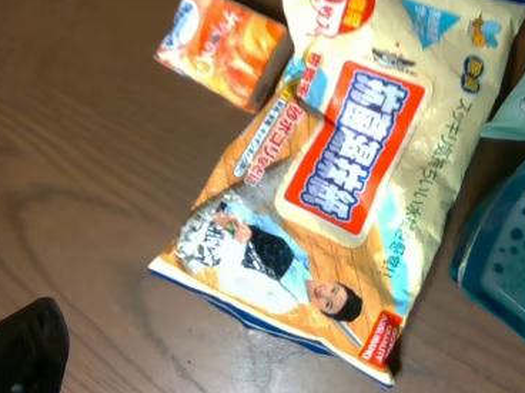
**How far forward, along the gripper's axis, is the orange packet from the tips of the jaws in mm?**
199

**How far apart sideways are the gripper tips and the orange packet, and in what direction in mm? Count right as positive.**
-35

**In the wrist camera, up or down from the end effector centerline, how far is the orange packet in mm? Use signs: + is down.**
-19

